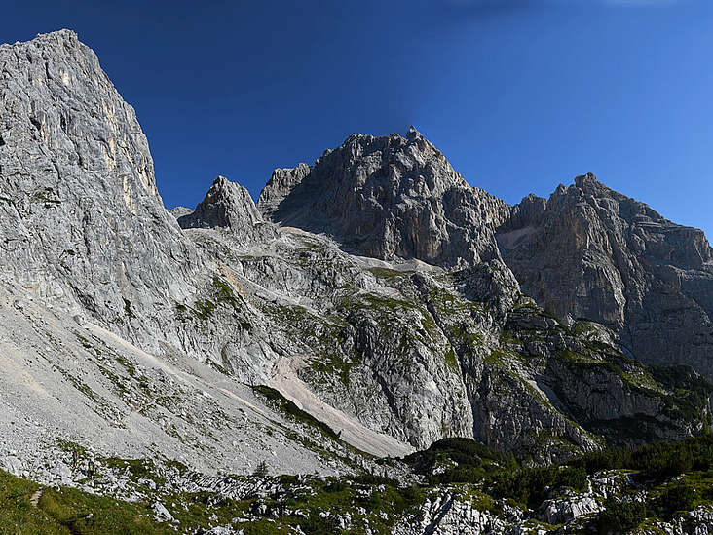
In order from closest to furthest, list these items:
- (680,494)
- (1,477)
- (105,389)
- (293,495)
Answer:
(1,477), (680,494), (293,495), (105,389)

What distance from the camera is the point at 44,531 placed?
19.9 meters

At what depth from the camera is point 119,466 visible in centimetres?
3932

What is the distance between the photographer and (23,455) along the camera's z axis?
3363 centimetres

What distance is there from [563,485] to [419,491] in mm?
12334

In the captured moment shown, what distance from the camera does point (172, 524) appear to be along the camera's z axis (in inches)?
1112

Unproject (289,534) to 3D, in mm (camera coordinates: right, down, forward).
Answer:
(-4416, 18202, 31767)

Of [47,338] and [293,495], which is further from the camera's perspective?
[47,338]

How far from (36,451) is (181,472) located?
15.5 metres

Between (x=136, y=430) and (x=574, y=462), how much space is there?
48.2m

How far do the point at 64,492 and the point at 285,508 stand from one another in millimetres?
15465

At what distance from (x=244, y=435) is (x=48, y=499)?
5475 cm

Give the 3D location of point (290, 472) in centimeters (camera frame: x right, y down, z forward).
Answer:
(-964, 3090, 7036)

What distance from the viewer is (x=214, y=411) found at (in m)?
78.3

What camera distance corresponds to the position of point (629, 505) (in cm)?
3038

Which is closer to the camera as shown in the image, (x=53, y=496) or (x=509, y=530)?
(x=53, y=496)

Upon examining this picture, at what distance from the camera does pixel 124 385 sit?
68571 millimetres

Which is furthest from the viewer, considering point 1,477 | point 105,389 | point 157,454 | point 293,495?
point 105,389

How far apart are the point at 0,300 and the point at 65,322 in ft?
36.9

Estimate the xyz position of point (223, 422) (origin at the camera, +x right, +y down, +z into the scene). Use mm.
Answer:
(-21073, 24920, 75777)

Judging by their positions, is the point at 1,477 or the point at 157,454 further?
the point at 157,454

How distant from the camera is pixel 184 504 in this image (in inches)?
1317

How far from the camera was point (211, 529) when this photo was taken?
1141 inches
